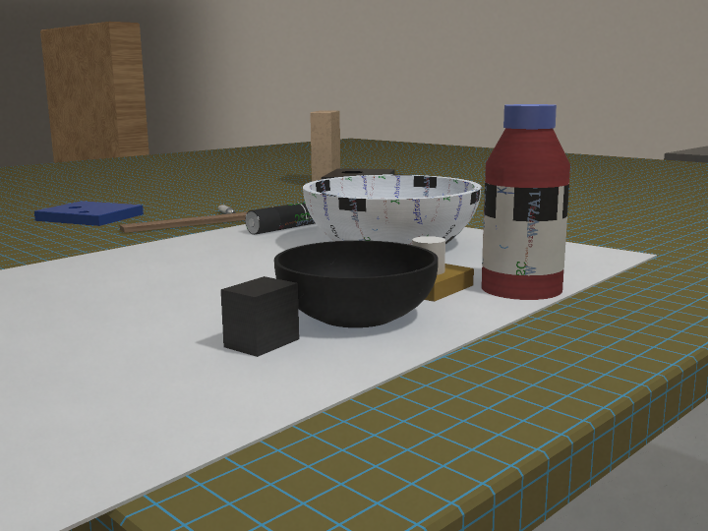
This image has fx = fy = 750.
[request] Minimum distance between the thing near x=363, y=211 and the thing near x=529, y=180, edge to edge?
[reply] ~0.06 m
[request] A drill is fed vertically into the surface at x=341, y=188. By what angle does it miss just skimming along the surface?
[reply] ~11 deg
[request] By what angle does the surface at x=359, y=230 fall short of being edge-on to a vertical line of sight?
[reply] ~32 deg
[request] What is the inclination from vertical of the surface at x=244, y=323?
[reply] ~0 deg
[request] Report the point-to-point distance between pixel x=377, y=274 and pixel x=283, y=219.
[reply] ~0.22 m
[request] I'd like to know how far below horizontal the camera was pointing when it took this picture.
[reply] ~14 deg
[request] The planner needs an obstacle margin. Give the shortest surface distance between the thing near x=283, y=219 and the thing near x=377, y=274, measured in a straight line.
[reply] ~0.19 m
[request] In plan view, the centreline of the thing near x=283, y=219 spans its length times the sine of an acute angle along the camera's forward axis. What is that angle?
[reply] ~45 deg
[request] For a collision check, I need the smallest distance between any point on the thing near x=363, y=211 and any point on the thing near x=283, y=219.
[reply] ~0.04 m
